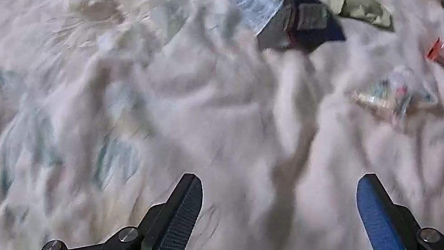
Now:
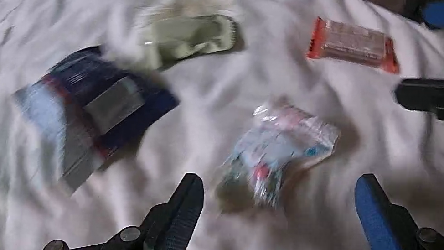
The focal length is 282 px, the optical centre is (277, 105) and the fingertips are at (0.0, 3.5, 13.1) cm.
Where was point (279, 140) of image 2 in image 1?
[412, 81]
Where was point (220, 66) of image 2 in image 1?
[376, 34]
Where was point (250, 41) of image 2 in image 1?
[397, 29]
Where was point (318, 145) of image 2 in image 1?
[431, 95]
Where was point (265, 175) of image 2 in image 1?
[403, 93]
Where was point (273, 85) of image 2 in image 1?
[406, 60]
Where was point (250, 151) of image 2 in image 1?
[395, 80]
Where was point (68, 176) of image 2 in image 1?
[260, 38]
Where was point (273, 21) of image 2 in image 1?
[413, 25]
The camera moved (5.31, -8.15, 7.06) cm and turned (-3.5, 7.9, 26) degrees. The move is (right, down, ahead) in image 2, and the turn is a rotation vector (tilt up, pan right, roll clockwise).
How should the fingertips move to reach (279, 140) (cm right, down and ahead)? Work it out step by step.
In image 1: (412, 81)
Lens distortion: large, but it mostly cancels out here
With the camera's turn undone = (412, 81) rotated by (3.5, -7.9, -26) degrees = (343, 19)
Parallax in y = 19 - 140 = -121 px
Pixels from centre = 19 - 105 = -86 px
Depth = (focal length * move down - pixels from centre * move ahead) / parallax = (282 * (-8.15) - (-86) * 7.06) / (-121) = (-2298.3 - (-607.16)) / (-121) = -1691.14 / (-121) = 14.0 cm
Right of the camera = (x - centre x) * depth / focal length = (279 - 277) * 14.0 / 282 = 0.1 cm
Down from the camera = (y - centre y) * depth / focal length = (140 - 105) * 14.0 / 282 = 1.7 cm
Offset = (right, down, depth) - fingertips = (0.1, 1.7, 14.0) - (0.0, 3.5, 13.1) = (0.1, -1.8, 0.9) cm
Between the fingers? maybe
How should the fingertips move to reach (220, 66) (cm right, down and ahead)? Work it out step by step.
In image 1: (376, 34)
Lens distortion: too large to triangulate
Estimated depth: about 17.3 cm
Right of the camera = (x - centre x) * depth / focal length = (220 - 277) * 17.3 / 282 = -3.5 cm
Down from the camera = (y - centre y) * depth / focal length = (66 - 105) * 17.3 / 282 = -2.4 cm
Offset = (right, down, depth) - fingertips = (-3.5, -2.4, 17.3) - (0.0, 3.5, 13.1) = (-3.5, -5.9, 4.2) cm
Between the fingers? no
